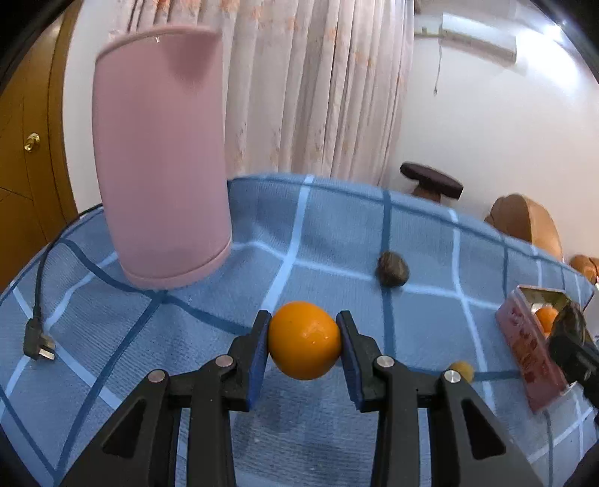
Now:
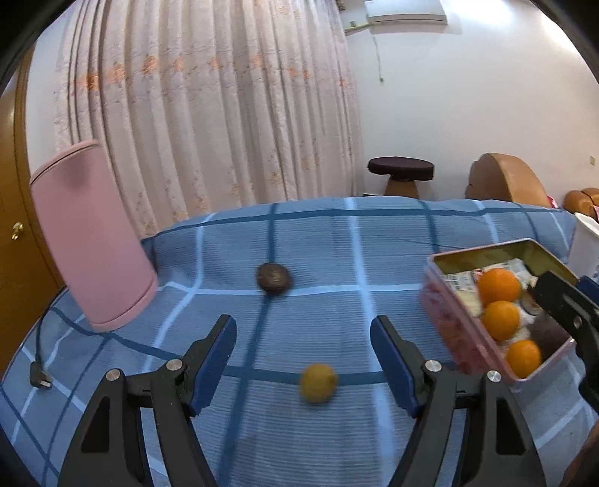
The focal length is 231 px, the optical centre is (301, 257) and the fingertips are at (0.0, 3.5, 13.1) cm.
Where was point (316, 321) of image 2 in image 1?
[435, 321]
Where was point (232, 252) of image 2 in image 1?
[343, 227]
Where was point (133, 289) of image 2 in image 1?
[210, 241]
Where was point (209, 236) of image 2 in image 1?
[315, 201]
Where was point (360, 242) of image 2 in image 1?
[459, 255]
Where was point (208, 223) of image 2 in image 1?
[314, 186]
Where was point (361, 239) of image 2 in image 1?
[460, 253]
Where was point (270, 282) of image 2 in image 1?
[396, 272]
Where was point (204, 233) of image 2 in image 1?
[309, 196]
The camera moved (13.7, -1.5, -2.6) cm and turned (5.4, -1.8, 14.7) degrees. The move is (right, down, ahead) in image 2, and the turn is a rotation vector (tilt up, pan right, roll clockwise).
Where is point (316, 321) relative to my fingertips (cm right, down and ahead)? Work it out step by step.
Same point in image 1: (435, 321)
Lens distortion: too large to triangulate
Estimated depth ≈ 20.9 cm
Right of the camera ≈ 1.4 cm
Down from the camera ≈ 6.0 cm
From the fingertips = (right, down, depth) − fingertips = (1.4, 6.0, 20.9) − (0.0, 3.5, 13.1) = (1.4, 2.5, 7.8) cm
Between the fingers? no
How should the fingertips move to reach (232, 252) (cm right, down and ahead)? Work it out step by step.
Same point in image 1: (343, 227)
Lens distortion: small
Corrected for the turn = (343, 227) rotated by (-5.4, 1.8, -14.7) degrees = (344, 238)
Disparity in x = 344 − 232 = 112 px
Pixels from centre = 344 − 301 = 43 px
Depth = (focal length × move right − pixels from centre × move ahead) ÷ disparity = (231 × 13.7 − 43 × (-2.6)) ÷ 112 = (3164.7 − (-111.8)) ÷ 112 = 3276.5 ÷ 112 = 29.3 cm
Right of the camera ≈ -9.0 cm
Down from the camera ≈ -0.7 cm
From the fingertips = (right, down, depth) − fingertips = (-9.0, -0.7, 29.3) − (0.0, 3.5, 13.1) = (-9.0, -4.2, 16.2) cm
Between the fingers? no
